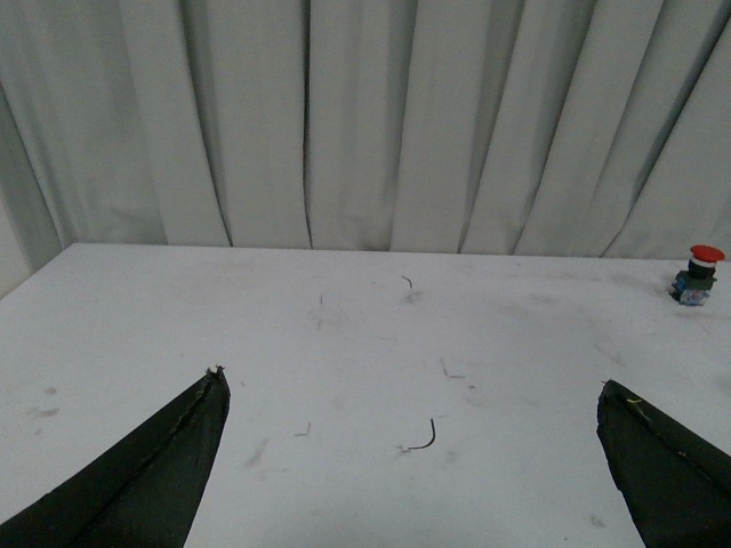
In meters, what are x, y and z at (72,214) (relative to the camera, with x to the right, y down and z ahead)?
(-0.433, -0.098, 0.665)

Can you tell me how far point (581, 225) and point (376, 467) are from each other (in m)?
0.488

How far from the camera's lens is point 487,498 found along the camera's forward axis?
0.358m

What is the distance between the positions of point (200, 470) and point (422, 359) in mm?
424

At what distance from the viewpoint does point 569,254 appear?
2.318 ft

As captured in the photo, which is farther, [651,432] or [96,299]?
[96,299]

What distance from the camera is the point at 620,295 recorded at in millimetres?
624

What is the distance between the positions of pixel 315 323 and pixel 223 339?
10.7cm

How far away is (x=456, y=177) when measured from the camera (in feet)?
2.027

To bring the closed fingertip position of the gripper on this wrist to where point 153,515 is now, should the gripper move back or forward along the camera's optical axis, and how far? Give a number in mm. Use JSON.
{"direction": "back", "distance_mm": 29}

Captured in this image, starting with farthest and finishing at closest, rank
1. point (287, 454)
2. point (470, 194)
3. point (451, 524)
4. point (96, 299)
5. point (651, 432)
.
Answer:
point (470, 194) > point (96, 299) > point (287, 454) > point (451, 524) > point (651, 432)

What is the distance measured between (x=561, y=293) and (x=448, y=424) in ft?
0.985

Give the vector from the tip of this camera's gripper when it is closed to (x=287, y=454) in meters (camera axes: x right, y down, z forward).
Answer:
(-0.076, 0.126, 0.283)

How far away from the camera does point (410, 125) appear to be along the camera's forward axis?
570 millimetres

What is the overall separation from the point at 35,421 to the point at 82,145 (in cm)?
36.9

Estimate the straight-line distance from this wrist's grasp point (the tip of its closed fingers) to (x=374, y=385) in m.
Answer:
0.370

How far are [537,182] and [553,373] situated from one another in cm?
28.2

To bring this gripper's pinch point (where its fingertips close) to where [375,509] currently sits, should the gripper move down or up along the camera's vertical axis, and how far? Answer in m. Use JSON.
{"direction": "down", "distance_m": 0.154}

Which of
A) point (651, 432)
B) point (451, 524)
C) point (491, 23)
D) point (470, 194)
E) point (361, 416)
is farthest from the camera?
point (470, 194)

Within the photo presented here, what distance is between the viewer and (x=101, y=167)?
2.033 ft

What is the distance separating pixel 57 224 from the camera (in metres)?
0.662

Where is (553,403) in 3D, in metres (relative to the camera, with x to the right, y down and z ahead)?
(0.185, 0.122, 0.448)

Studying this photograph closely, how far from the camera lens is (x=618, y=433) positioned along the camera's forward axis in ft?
0.302

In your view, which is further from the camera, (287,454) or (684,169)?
(684,169)

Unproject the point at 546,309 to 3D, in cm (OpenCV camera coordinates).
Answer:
(23.3, 3.8, 58.9)

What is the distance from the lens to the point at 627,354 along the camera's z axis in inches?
20.43

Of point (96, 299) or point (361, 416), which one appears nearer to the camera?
point (361, 416)
